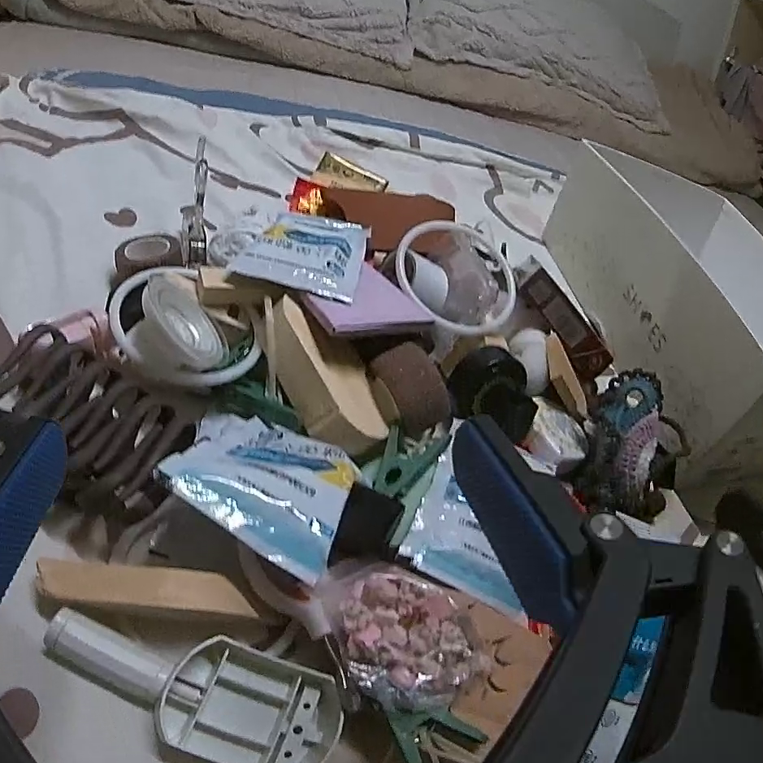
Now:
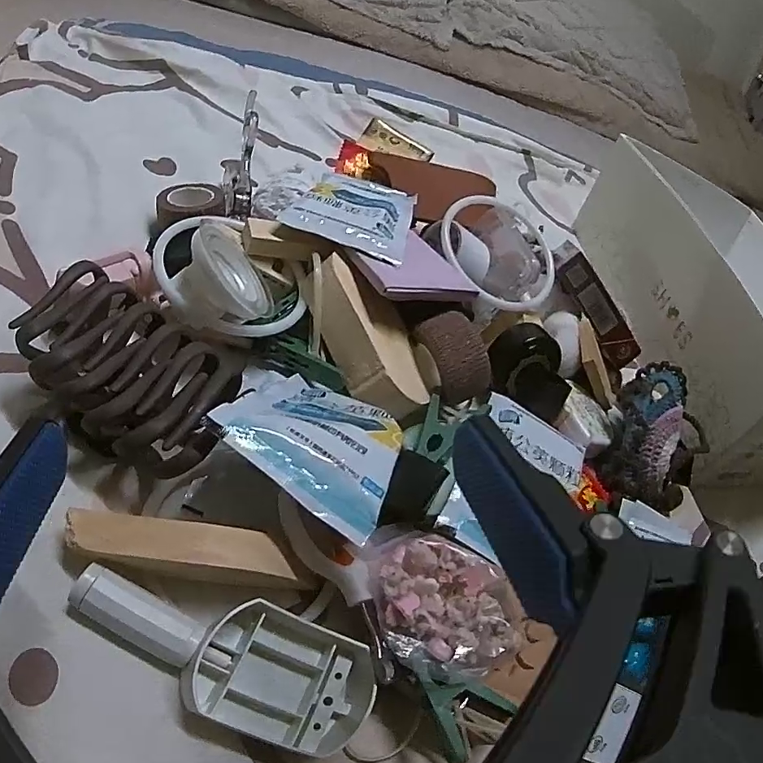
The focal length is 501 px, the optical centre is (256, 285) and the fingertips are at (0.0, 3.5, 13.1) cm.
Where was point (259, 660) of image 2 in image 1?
[228, 693]
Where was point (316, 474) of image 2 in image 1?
[264, 519]
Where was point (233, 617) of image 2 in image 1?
[198, 653]
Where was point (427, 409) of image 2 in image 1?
[386, 442]
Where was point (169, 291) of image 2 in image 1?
[125, 346]
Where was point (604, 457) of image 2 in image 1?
[579, 471]
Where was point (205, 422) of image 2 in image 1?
[155, 474]
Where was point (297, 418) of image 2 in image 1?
[247, 464]
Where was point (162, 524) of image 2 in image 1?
[126, 571]
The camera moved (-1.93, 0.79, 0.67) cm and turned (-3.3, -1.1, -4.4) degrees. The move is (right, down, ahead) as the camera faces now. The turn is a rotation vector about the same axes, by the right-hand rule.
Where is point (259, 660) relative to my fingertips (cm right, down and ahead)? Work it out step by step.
Same point in image 1: (228, 693)
Lens distortion: too large to triangulate
Estimated depth ~ 13.4 cm
Right of the camera ~ 0.1 cm
Down from the camera ~ 12.6 cm
From the fingertips = (right, down, depth) - fingertips = (0.1, 12.6, 13.4) - (0.0, 3.5, 13.1) = (0.1, 9.1, 0.3) cm
Between the fingers? no
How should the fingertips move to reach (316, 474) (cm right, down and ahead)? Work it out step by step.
Same point in image 1: (264, 519)
Lens distortion: significant, but it mostly cancels in the depth
Without the rotation = (264, 519) rotated by (3.3, 1.1, 4.4) degrees = (257, 485)
Shift in x = 257 - 316 = -59 px
Pixels from centre = 257 - 256 = 1 px
Depth = (focal length * move right - pixels from centre * move ahead) / shift = (501 * (-1.93) - 1 * 0.67) / (-59) = (-966.93 - 0.67) / (-59) = -967.6 / (-59) = 16.4 cm
Right of the camera ~ 2.1 cm
Down from the camera ~ 6.6 cm
From the fingertips = (right, down, depth) - fingertips = (2.1, 6.6, 16.4) - (0.0, 3.5, 13.1) = (2.1, 3.1, 3.3) cm
Between the fingers? no
